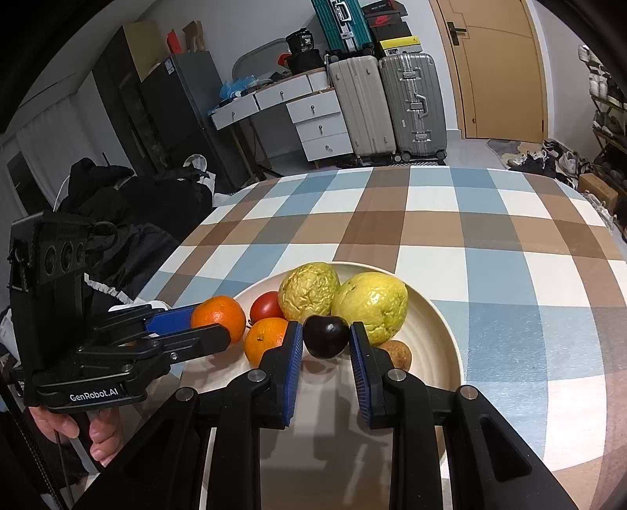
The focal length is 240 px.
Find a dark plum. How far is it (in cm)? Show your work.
Position in the image: (326, 336)
Opposite edges: (324, 359), (327, 315)
Span in the image = √((327 − 324)² + (359 − 315)²) = 44 px
True span ≈ 2.4 cm
Depth = focal length × true span / span in the image = 240 × 2.4 / 44 = 13.1 cm
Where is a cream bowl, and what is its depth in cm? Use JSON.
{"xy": [451, 341], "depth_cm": 12.3}
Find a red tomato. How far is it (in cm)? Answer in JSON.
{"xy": [267, 307], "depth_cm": 18.4}
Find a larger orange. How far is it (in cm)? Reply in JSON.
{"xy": [220, 316], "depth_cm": 15.3}
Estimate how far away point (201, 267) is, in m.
0.32
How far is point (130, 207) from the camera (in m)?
0.52
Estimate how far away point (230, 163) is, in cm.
183.2
